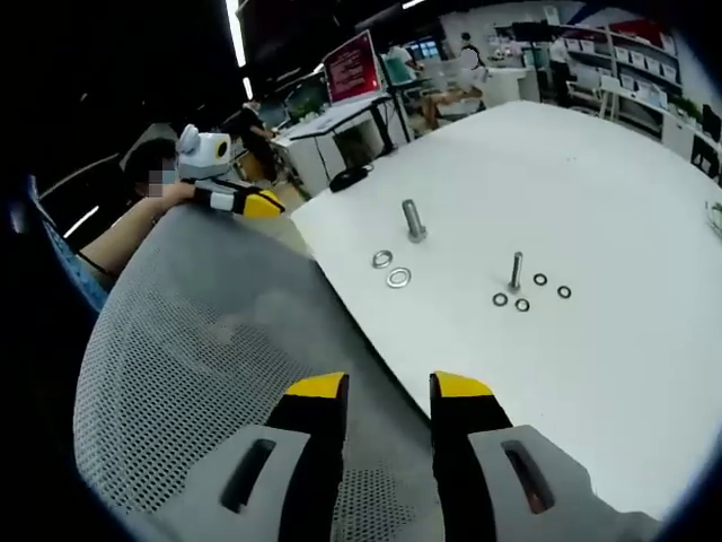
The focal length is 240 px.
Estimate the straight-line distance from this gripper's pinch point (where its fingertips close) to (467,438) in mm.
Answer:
76

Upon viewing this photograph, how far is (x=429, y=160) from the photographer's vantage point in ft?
1.87

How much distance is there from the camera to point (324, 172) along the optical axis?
222.2 centimetres

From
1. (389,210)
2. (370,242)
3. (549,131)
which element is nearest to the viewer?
(370,242)

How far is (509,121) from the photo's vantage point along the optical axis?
63.5cm

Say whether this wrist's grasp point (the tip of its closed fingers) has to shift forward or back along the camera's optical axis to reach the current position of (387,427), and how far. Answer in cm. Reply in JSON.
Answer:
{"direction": "forward", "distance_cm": 7.7}

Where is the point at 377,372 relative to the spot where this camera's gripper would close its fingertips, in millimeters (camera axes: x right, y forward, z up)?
(-13, 138, -66)

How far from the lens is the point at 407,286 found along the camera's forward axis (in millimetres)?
324

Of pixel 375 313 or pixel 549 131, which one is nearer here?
pixel 375 313

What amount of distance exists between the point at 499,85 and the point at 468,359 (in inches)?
153.62

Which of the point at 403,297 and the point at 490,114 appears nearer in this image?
the point at 403,297

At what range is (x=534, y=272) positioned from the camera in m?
0.26

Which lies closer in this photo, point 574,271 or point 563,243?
point 574,271

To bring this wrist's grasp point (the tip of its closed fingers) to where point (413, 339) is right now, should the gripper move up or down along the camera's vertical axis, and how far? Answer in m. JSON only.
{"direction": "down", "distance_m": 0.026}

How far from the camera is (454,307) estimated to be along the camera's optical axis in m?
0.28

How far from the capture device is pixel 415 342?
26.5cm

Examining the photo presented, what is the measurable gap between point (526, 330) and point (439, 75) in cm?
337.8

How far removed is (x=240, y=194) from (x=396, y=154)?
1.767ft

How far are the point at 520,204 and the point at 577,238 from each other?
120mm

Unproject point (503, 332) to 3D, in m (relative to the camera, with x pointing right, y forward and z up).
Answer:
(0.139, 0.232, -0.069)

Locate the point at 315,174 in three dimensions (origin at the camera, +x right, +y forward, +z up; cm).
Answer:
(-63.6, 221.4, 96.1)

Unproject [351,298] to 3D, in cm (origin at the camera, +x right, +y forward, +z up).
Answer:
(-3.9, 34.5, -4.2)

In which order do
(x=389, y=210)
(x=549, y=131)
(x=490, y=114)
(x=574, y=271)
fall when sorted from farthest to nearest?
(x=490, y=114), (x=549, y=131), (x=389, y=210), (x=574, y=271)

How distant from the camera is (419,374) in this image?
23.7 centimetres

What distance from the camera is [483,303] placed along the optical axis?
0.27 m

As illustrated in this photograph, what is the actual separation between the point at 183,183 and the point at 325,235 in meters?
0.30

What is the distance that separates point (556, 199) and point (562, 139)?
0.36 metres
